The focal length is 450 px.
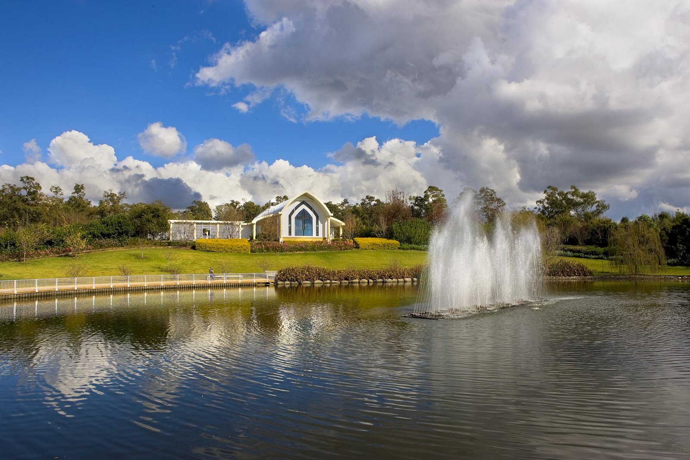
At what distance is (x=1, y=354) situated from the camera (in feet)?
43.1

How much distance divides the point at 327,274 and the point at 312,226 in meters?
23.6

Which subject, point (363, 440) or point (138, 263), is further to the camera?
point (138, 263)

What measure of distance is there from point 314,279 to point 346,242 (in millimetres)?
18533

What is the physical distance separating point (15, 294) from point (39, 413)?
24.4 metres

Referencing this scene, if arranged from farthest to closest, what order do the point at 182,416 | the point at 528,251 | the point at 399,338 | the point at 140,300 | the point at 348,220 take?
the point at 348,220 > the point at 528,251 > the point at 140,300 > the point at 399,338 > the point at 182,416

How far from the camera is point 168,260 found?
4272 cm

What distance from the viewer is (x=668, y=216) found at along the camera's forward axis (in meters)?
76.0

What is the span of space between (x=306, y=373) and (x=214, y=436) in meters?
3.65

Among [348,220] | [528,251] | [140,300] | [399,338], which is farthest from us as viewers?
[348,220]

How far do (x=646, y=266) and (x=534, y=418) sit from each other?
4221cm

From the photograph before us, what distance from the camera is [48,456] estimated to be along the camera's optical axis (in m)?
6.75

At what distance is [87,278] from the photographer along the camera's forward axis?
31844 millimetres

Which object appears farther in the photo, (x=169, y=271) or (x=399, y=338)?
(x=169, y=271)

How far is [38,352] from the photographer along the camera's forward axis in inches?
521

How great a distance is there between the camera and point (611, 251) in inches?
1726

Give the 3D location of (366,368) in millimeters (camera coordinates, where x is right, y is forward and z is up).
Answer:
(534, 11008, -3391)

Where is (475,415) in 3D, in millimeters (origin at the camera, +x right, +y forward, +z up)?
(2294, 7891, -3257)

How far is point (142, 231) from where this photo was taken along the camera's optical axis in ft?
172

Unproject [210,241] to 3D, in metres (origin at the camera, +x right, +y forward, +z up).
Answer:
(-15.22, 50.84, -1.30)

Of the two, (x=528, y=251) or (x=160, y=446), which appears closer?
(x=160, y=446)

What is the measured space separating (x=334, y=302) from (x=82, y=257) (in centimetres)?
2981

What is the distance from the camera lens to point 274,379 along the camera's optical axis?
1024 centimetres
